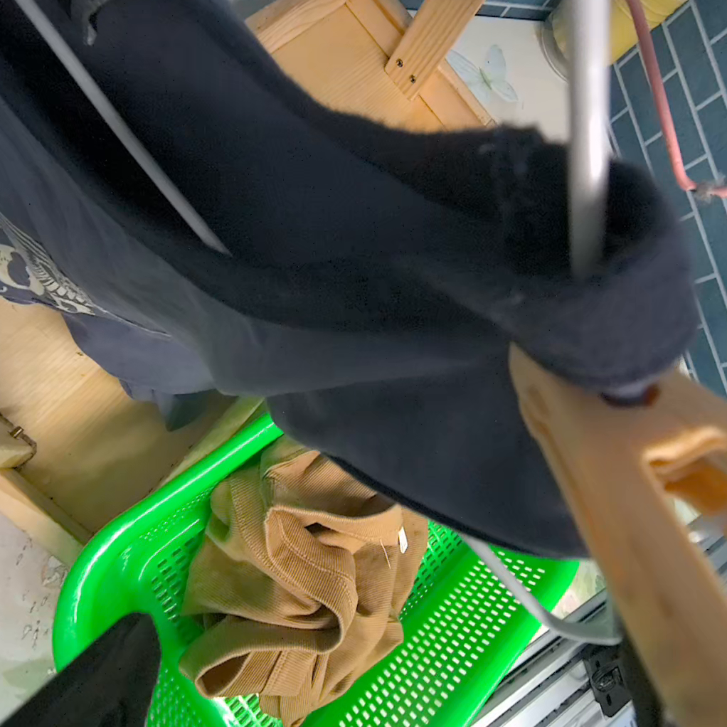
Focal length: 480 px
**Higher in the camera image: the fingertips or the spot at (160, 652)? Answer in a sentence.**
The fingertips are higher in the camera image.

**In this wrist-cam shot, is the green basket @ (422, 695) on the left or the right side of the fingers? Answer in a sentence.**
Aligning the TCP with the green basket @ (422, 695) requires a shift to the right.

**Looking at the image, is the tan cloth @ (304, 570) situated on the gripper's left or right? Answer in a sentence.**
Relative to the end effector, the tan cloth @ (304, 570) falls on the left.

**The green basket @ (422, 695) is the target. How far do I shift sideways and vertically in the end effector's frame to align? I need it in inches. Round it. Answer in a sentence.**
In the gripper frame, pointing the fingers straight at the green basket @ (422, 695) calls for a shift of 1 in right and 12 in down.

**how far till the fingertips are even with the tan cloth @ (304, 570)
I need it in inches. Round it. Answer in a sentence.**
The forward distance from the fingertips along the gripper's pointing direction to the tan cloth @ (304, 570) is 7 in.

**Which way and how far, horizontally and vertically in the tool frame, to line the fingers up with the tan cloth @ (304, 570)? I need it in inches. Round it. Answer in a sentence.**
The alignment correction needed for the tan cloth @ (304, 570) in the gripper frame is 2 in left and 7 in down.

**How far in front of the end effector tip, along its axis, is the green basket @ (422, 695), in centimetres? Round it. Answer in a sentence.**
Counting only the direction the gripper points, the green basket @ (422, 695) is ahead of the jaw tips by 16 cm.

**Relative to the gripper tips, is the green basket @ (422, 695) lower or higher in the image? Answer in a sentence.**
In the image, the green basket @ (422, 695) appears lower than the gripper tips.

